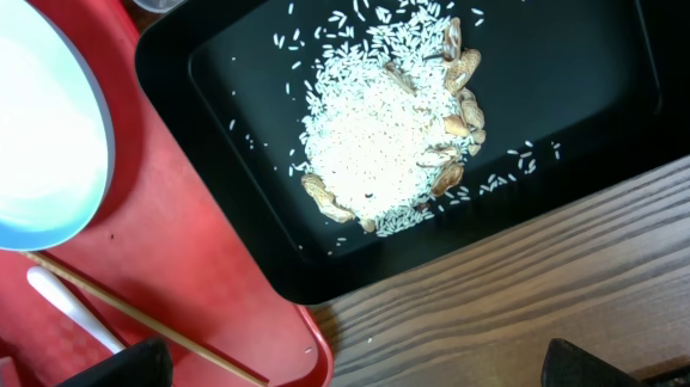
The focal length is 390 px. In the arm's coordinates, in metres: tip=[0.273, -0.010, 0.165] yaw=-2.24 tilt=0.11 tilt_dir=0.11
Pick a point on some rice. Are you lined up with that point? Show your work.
Rice: at (378, 143)
Where the gripper would land: (378, 179)
Gap right in the image ≈ 0.000 m
Gap up in the image ≈ 0.024 m
Image right, in the arm's axes = (cos(yaw), sin(yaw)) = (cos(-2.24), sin(-2.24)) = (-0.620, -0.784)
Image up, in the arm's axes = (-sin(yaw), cos(yaw)) = (0.784, -0.620)
Move = gap right · image right + gap up · image up = 0.000 · (-0.620, -0.784) + 0.024 · (0.784, -0.620) = (0.019, -0.015) m
Target = tip + move = (0.273, -0.010) + (0.019, -0.015) = (0.292, -0.025) m
Length of the move = √(0.019² + (-0.015)²) = 0.024 m
Lined up (within 0.02 m)? 0.024 ≥ 0.02, so no
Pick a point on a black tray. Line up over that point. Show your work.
Black tray: at (647, 109)
Where the gripper would land: (378, 179)
Gap right in the image ≈ 0.156 m
Gap up in the image ≈ 0.047 m
Image right, in the arm's axes = (cos(yaw), sin(yaw)) = (cos(-2.24), sin(-2.24)) = (-0.620, -0.784)
Image up, in the arm's axes = (-sin(yaw), cos(yaw)) = (0.784, -0.620)
Move = gap right · image right + gap up · image up = 0.156 · (-0.620, -0.784) + 0.047 · (0.784, -0.620) = (-0.060, -0.151) m
Target = tip + move = (0.273, -0.010) + (-0.060, -0.151) = (0.213, -0.161) m
Length of the move = √((-0.060)² + (-0.151)²) = 0.162 m
Lined up before the move (within 0.02 m)? 0.162 ≥ 0.02, so no
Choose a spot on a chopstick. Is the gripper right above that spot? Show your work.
Chopstick: at (146, 323)
Where the gripper would land: (378, 179)
Gap right in the image ≈ -0.188 m
Gap up in the image ≈ -0.130 m
Image right, in the arm's axes = (cos(yaw), sin(yaw)) = (cos(-2.24), sin(-2.24)) = (-0.620, -0.784)
Image up, in the arm's axes = (-sin(yaw), cos(yaw)) = (0.784, -0.620)
Move = gap right · image right + gap up · image up = -0.188 · (-0.620, -0.784) + (-0.130) · (0.784, -0.620) = (0.015, 0.228) m
Target = tip + move = (0.273, -0.010) + (0.015, 0.228) = (0.288, 0.218) m
Length of the move = √(0.015² + 0.228²) = 0.228 m
Lined up (within 0.02 m)? 0.228 ≥ 0.02, so no
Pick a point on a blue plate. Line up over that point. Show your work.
Blue plate: at (25, 133)
Where the gripper would land: (378, 179)
Gap right in the image ≈ -0.245 m
Gap up in the image ≈ 0.026 m
Image right, in the arm's axes = (cos(yaw), sin(yaw)) = (cos(-2.24), sin(-2.24)) = (-0.620, -0.784)
Image up, in the arm's axes = (-sin(yaw), cos(yaw)) = (0.784, -0.620)
Move = gap right · image right + gap up · image up = -0.245 · (-0.620, -0.784) + 0.026 · (0.784, -0.620) = (0.172, 0.176) m
Target = tip + move = (0.273, -0.010) + (0.172, 0.176) = (0.445, 0.166) m
Length of the move = √(0.172² + 0.176²) = 0.246 m
Lined up before the move (within 0.02 m)? 0.246 ≥ 0.02, so no
